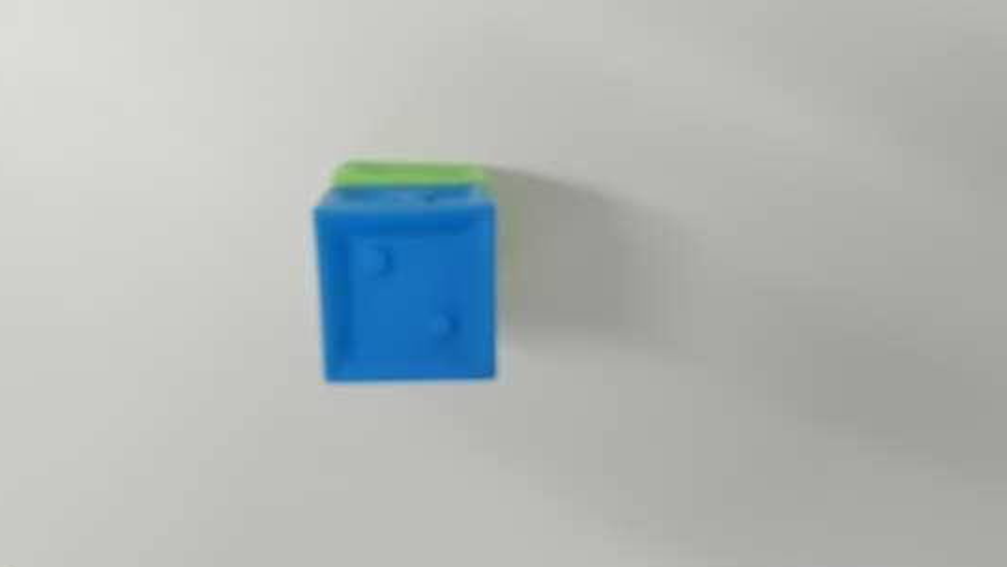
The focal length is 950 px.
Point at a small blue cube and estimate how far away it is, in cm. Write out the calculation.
Pixel: (405, 251)
Opposite edges: (320, 283), (492, 279)
Span in pixels = √((492 − 320)² + (283 − 279)²) = 172 px
Real span ≈ 5.1 cm
Depth = focal length × real span ÷ span in pixels = 950 × 5.1 ÷ 172 = 28.2 cm
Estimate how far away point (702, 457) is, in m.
0.407
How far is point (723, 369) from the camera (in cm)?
39.6
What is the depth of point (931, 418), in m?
0.402
